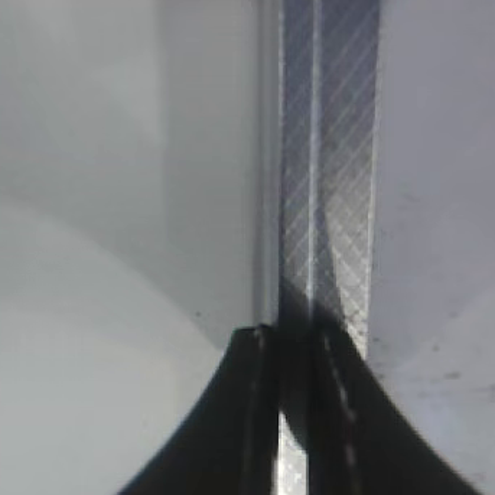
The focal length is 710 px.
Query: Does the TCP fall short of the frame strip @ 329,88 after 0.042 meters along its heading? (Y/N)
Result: N
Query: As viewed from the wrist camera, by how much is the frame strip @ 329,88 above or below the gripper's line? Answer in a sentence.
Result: Moving 0.05 meters up aligns it.
